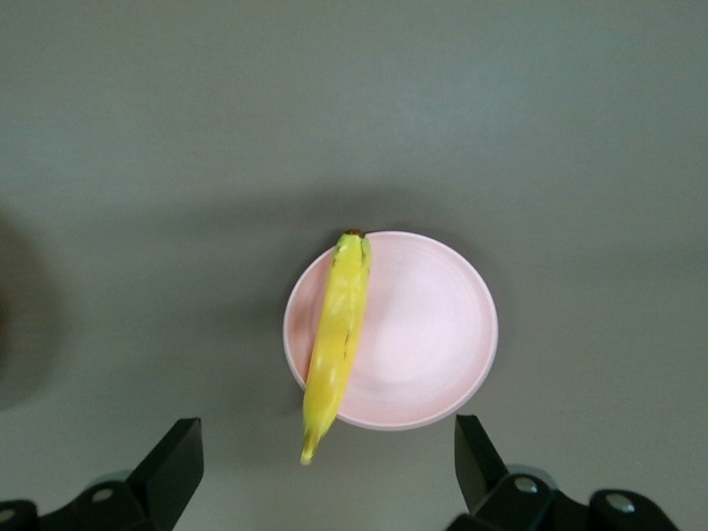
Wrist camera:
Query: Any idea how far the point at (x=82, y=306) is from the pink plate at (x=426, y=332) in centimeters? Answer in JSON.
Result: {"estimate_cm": 34.8}
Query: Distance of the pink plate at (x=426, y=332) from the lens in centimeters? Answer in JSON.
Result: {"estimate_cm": 41.5}
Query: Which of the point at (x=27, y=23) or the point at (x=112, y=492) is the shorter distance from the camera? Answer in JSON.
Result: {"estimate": "point at (x=112, y=492)"}
